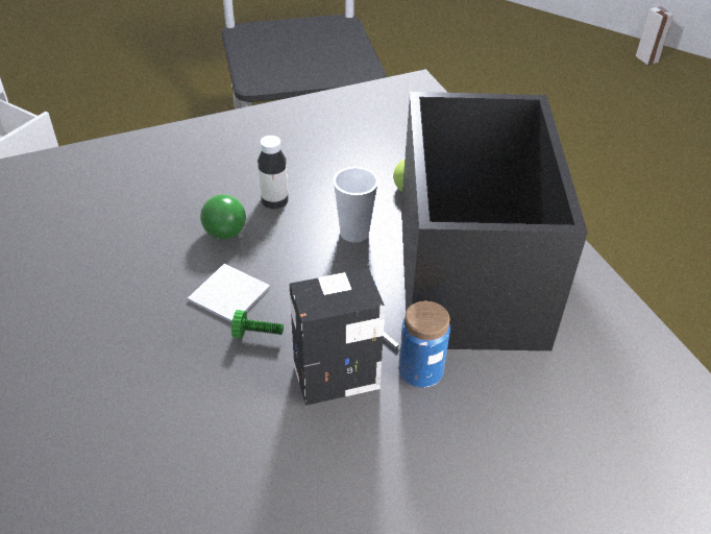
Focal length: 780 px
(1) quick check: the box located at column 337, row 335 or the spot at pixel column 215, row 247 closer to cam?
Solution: The box located at column 337, row 335 is in front.
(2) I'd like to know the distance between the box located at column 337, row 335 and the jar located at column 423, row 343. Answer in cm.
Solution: I'd say 11.3 centimeters.
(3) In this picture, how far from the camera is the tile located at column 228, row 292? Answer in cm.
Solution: I'd estimate 113.1 centimeters.
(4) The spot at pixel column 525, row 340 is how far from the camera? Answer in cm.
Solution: The depth is 105.4 centimeters.
